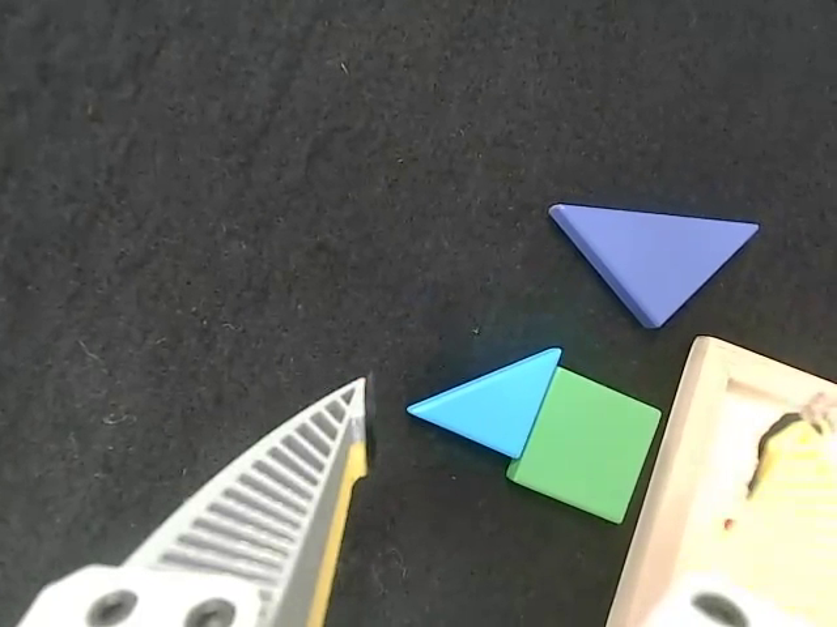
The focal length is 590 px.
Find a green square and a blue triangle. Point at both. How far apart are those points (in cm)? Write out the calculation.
Green square: pixel (585, 451), depth ≈ 16.7 cm
Blue triangle: pixel (655, 260), depth ≈ 17.4 cm
Offset across the image ≈ 5.9 cm
Depth offset = 17.4 − 16.7 = 0.7 cm
Distance = √(offset across the image² + depth offset²) = √(5.9² + 0.7²) = 5.9 cm
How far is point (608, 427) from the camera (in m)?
0.168
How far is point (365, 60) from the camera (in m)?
0.171
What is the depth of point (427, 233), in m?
0.172
